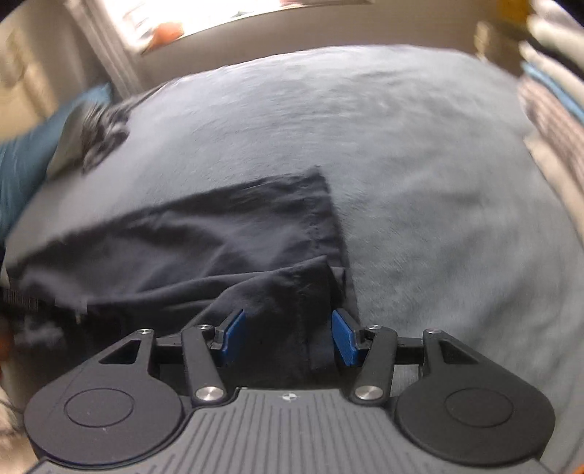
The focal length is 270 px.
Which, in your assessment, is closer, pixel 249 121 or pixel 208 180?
pixel 208 180

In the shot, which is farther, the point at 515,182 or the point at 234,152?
the point at 234,152

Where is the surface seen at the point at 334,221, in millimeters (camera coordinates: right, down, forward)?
(36, -27, 222)

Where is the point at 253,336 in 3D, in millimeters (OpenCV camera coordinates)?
(-20, 45, 144)

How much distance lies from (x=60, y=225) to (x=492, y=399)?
0.548 m

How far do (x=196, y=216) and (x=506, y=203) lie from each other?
0.306 meters

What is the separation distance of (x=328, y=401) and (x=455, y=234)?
0.640 ft

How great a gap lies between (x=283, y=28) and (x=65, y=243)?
1420 millimetres

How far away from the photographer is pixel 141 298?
0.172m

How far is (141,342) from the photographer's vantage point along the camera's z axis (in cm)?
7.6

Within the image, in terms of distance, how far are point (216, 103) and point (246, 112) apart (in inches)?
4.64

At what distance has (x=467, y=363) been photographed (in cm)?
6.6

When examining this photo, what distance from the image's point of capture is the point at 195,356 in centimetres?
7.4

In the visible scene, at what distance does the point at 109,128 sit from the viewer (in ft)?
1.741

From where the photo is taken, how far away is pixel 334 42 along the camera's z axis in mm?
1062

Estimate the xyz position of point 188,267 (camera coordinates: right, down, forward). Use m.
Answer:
(-0.086, 0.010, 0.219)

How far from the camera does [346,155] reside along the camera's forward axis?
0.283 meters

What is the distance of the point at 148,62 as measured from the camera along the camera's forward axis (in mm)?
1218

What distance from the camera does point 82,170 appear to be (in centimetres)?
47.0

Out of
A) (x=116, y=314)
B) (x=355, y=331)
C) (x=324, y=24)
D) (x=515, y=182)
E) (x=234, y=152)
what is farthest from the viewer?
(x=324, y=24)

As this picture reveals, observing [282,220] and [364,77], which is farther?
[364,77]

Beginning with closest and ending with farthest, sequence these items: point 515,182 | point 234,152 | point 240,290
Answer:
point 240,290, point 515,182, point 234,152

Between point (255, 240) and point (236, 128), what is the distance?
0.245 meters
